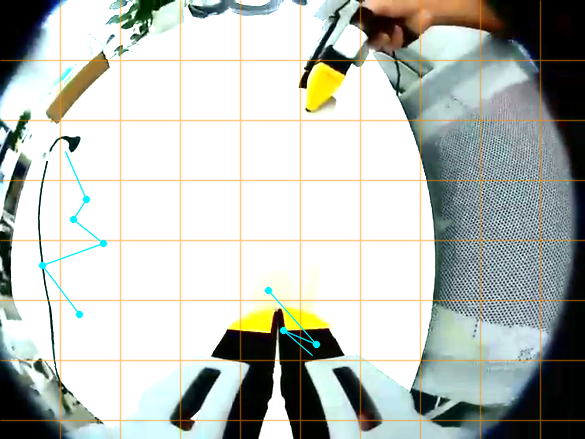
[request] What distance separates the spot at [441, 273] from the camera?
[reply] 173 mm.
